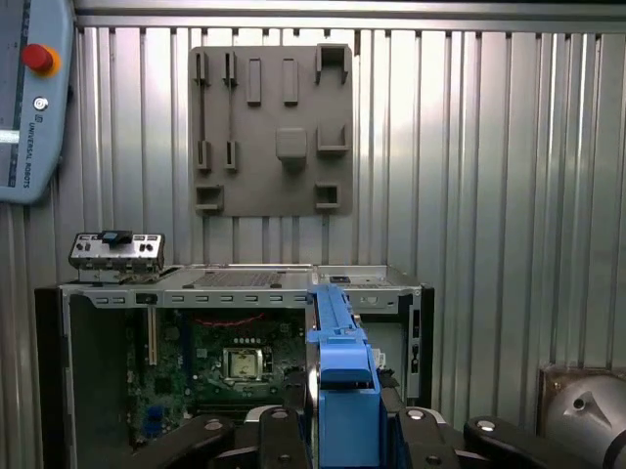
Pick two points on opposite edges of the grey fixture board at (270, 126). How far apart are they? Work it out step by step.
Physical size ~ 21.4 cm
Endpoints: (269, 46), (273, 215)
Size in pixels = sqrt((273 - 269)**2 + (215 - 46)**2) = 169 px
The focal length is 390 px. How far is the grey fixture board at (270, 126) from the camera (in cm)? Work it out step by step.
Distance = focal length * physical size / size in pixels = 390 * 21.4 / 169 = 49.4 cm
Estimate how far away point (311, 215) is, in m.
0.51
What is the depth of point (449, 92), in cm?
50.3
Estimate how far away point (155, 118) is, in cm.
49.9
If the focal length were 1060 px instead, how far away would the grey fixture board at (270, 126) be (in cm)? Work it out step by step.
Distance = focal length * physical size / size in pixels = 1060 * 21.4 / 169 = 134.2 cm
